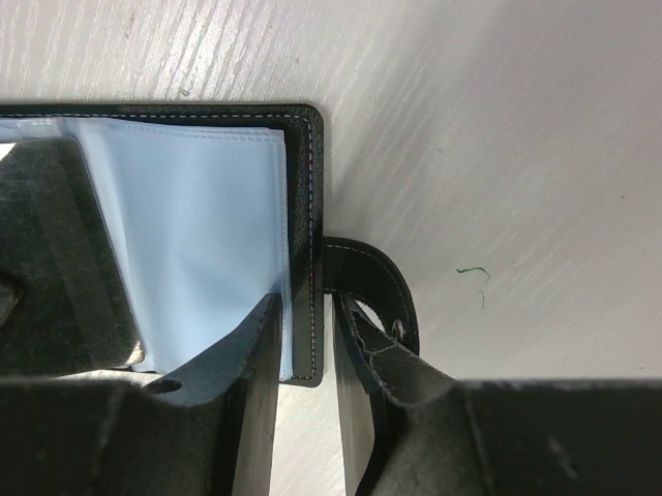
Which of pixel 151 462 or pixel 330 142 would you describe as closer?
pixel 151 462

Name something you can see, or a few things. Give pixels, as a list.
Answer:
- stud (398, 331)

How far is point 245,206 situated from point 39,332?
9.2cm

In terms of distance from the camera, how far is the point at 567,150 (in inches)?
4.95

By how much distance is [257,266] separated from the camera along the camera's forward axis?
145 millimetres

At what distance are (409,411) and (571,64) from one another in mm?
109

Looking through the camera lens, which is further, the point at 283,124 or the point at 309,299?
the point at 309,299

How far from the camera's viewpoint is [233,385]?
72 mm

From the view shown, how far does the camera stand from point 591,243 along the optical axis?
0.139 m

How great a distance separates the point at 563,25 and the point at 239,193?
0.095 meters

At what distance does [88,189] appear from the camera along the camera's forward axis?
0.136m

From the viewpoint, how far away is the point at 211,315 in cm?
15.4

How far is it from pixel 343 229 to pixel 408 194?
0.023 meters

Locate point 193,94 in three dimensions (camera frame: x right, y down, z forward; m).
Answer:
(-0.039, -0.043, 0.124)

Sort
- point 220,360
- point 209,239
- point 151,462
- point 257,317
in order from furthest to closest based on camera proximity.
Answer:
point 209,239, point 257,317, point 220,360, point 151,462

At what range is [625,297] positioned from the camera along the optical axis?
0.147m

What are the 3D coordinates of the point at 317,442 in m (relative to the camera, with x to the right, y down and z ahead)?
(-0.006, 0.084, 0.191)

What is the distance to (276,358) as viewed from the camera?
12.0cm
